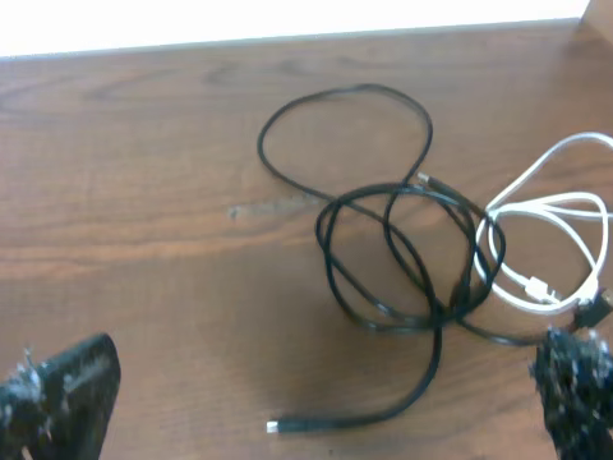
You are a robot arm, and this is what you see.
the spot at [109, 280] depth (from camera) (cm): 33.1
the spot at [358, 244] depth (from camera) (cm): 35.1
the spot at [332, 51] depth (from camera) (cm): 54.2
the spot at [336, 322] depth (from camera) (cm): 30.8
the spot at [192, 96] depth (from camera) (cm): 47.9
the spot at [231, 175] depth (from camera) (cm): 40.2
